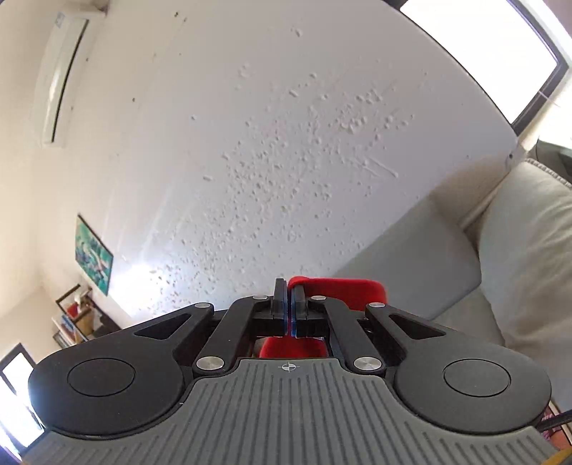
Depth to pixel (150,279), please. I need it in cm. about 126.0cm
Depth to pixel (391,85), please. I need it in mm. about 630mm
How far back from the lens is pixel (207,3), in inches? about 25.2in
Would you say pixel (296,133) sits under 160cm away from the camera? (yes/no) yes
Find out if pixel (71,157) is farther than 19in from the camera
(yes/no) yes
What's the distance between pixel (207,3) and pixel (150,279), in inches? about 51.3in
